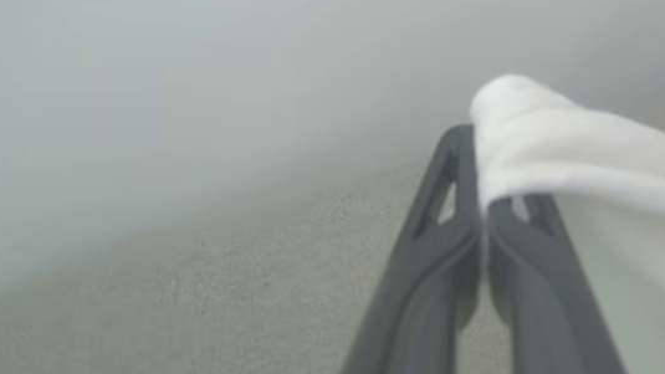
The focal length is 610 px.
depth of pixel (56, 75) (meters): 0.598
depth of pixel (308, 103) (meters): 0.632
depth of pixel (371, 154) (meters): 0.674
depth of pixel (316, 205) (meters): 0.464
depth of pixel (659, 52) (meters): 0.623
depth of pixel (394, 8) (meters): 0.572
